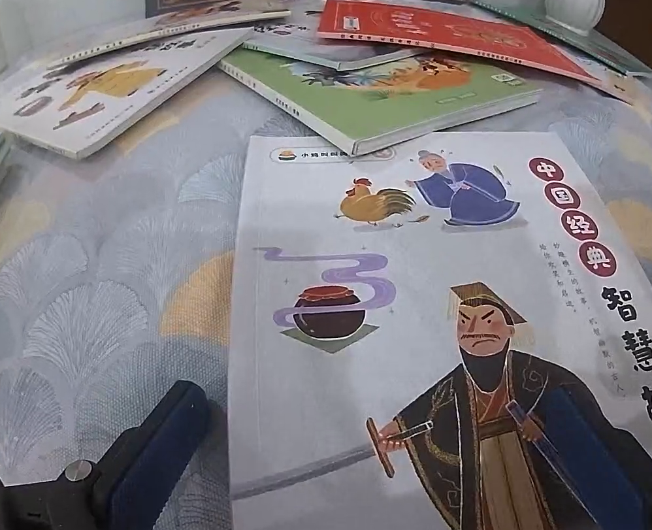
Input: Say the depth of pixel (453,470). (Unit: cm)
Output: The depth is 9.7 cm.
Input: Which is further into the scene, pixel (615,412) or pixel (329,136)?
Output: Farther: pixel (329,136)
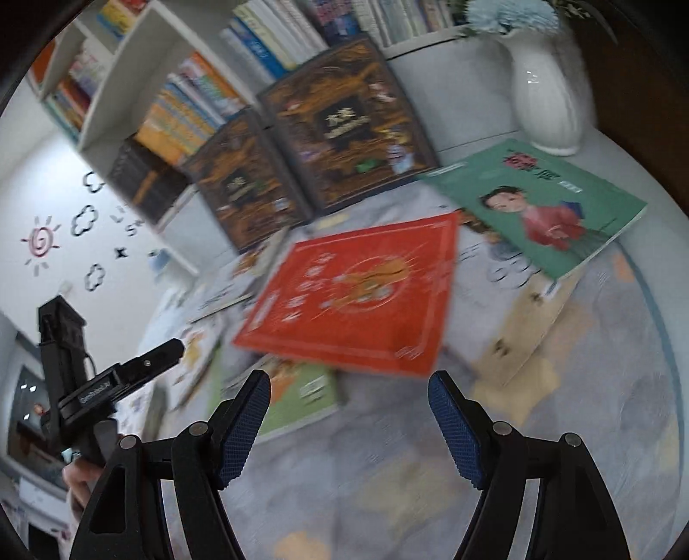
Input: Say the depth of pixel (299,398). (Unit: cm)
Output: The depth is 20.8 cm.
Input: Which is further into the scene, pixel (496,188) or pixel (335,403)?
Output: Farther: pixel (496,188)
